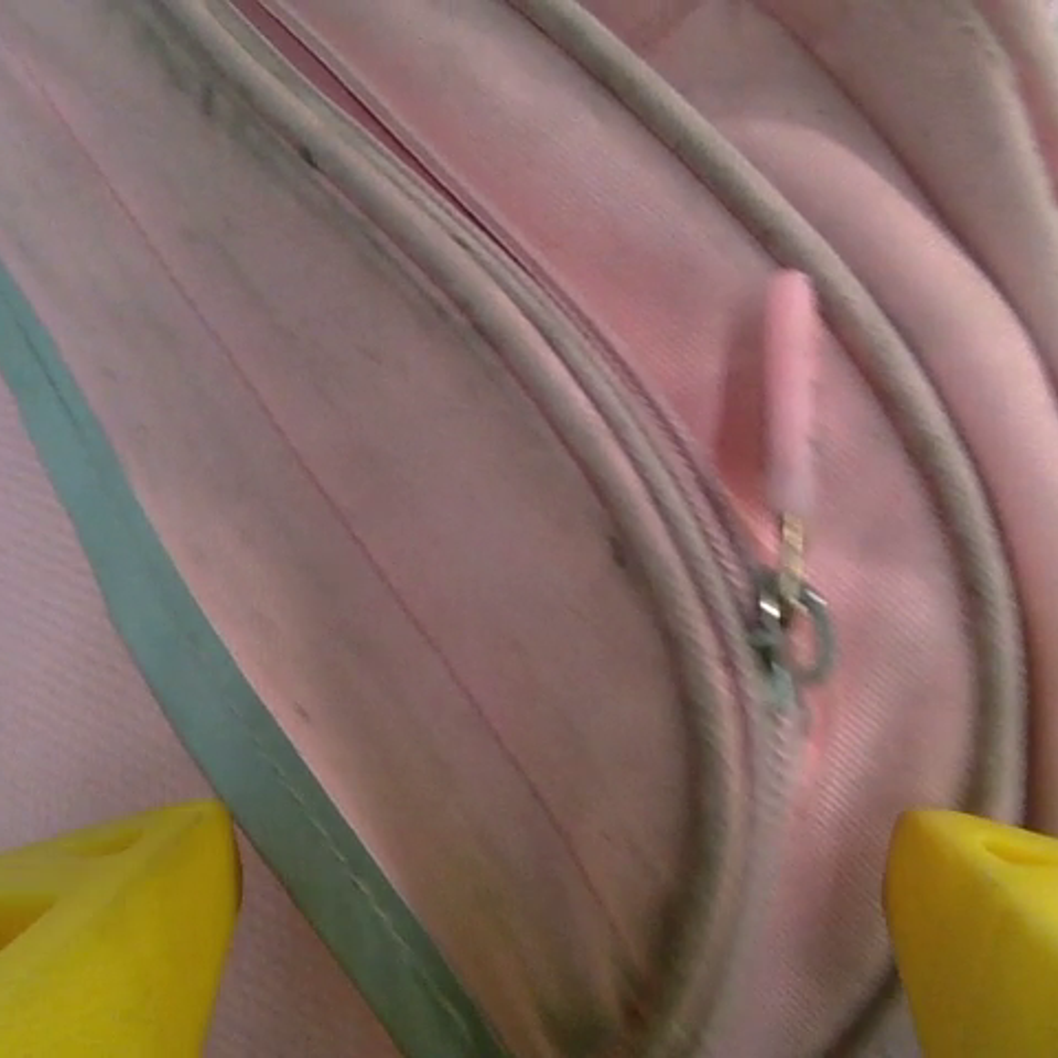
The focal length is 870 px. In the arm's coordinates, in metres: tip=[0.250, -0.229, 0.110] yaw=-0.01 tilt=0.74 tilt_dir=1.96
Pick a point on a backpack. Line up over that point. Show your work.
Backpack: at (536, 435)
Spot straight below the gripper: (607, 836)
Error right in the image ≈ -0.004 m
Error up in the image ≈ 0.047 m
Image right, in the arm's axes = (cos(yaw), sin(yaw)) = (cos(-0.01), sin(-0.01)) = (1.000, -0.010)
Image up, in the arm's axes = (-sin(yaw), cos(yaw)) = (0.010, 1.000)
Move = error right * image right + error up * image up = -0.004 * (1.000, -0.010) + 0.047 * (0.010, 1.000) = (-0.004, 0.047) m
Goal = tip + move = (0.250, -0.229) + (-0.004, 0.047) = (0.246, -0.182) m
Distance to move = sqrt((-0.004)^2 + 0.047^2) = 0.047 m
Already lined up (within 0.02 m)? 0.047 >= 0.02, so no
